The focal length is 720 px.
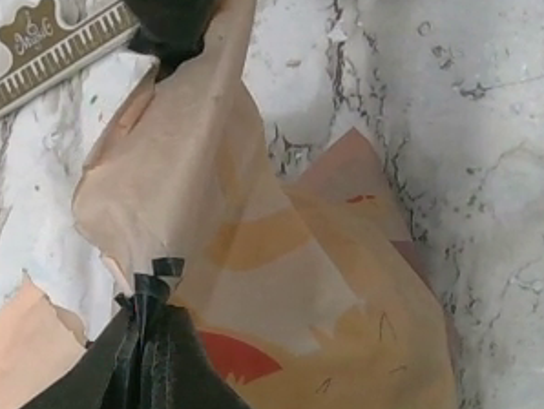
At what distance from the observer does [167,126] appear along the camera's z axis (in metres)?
0.147

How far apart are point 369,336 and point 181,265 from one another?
0.227 feet

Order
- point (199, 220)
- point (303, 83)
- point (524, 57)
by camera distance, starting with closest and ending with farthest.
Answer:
point (199, 220) → point (524, 57) → point (303, 83)

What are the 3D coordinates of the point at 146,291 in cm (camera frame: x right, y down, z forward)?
(-2.3, 1.6, 12.8)

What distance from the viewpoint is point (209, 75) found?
0.157 meters

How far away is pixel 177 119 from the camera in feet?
0.490

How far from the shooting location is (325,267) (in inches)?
7.21

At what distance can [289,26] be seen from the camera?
33.3cm

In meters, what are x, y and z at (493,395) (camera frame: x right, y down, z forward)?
(0.078, 0.068, 0.262)

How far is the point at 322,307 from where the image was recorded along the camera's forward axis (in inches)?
7.06

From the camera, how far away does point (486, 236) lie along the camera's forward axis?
10.90 inches

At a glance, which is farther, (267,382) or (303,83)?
(303,83)

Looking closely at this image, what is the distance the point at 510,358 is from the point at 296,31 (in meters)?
0.166

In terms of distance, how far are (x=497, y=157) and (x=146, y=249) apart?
18.7 centimetres

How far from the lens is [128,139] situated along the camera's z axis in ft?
0.468

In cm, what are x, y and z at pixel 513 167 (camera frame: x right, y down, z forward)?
(8.9, -1.4, 27.9)

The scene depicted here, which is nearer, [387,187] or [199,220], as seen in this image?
[199,220]

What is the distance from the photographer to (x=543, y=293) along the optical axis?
0.265 metres

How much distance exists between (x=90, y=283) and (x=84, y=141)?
7.6 cm

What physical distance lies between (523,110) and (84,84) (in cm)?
21.6

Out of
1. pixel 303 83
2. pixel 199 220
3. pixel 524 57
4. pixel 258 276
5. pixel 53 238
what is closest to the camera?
pixel 199 220

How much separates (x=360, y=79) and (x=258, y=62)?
1.99 inches

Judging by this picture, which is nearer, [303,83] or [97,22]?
[303,83]
